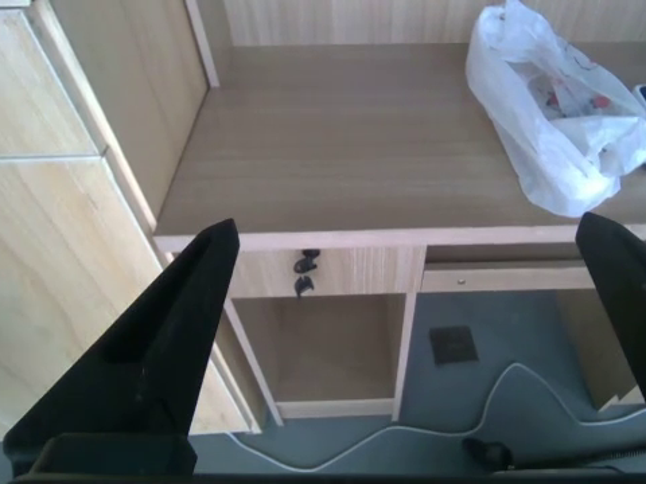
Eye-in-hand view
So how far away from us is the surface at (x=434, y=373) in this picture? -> 94.7 cm
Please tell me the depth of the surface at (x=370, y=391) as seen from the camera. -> 83.4 cm
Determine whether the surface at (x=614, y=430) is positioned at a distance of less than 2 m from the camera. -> yes
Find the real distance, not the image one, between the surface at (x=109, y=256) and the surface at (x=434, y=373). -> 71.0 cm
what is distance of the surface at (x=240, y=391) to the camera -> 74.0 cm
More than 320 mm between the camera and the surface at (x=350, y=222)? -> yes
